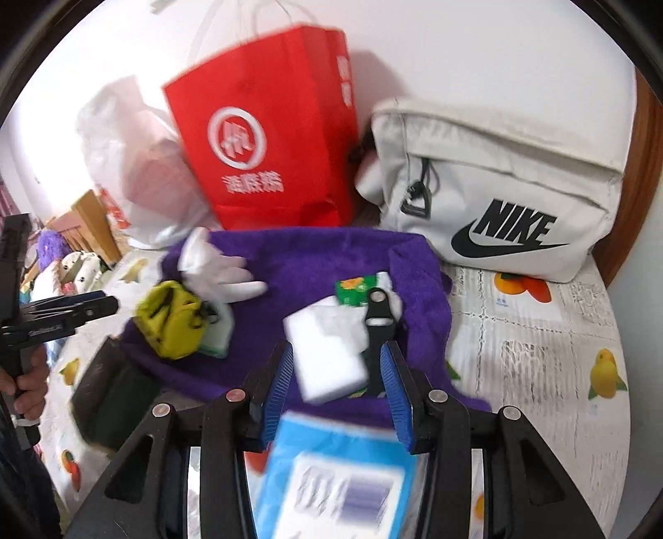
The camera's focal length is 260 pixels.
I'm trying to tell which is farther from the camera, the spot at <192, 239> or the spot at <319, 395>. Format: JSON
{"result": "spot at <192, 239>"}
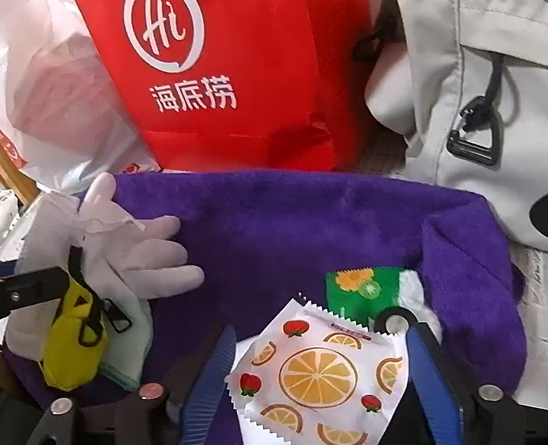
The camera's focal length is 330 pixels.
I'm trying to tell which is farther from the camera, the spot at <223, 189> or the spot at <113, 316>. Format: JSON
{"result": "spot at <223, 189>"}
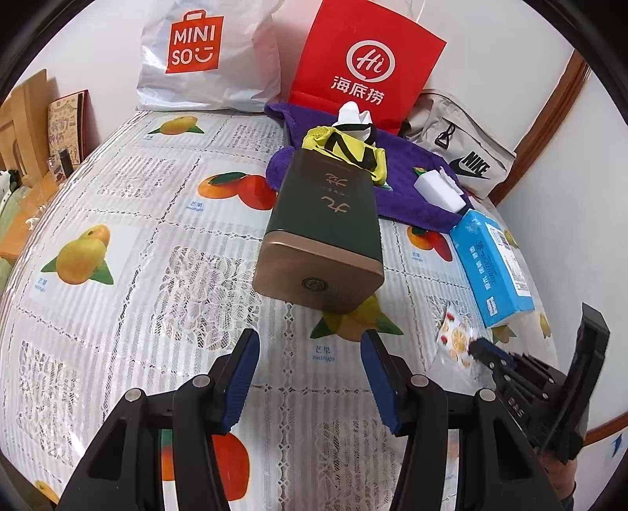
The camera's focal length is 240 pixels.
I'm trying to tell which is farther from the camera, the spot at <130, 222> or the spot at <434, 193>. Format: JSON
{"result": "spot at <434, 193>"}
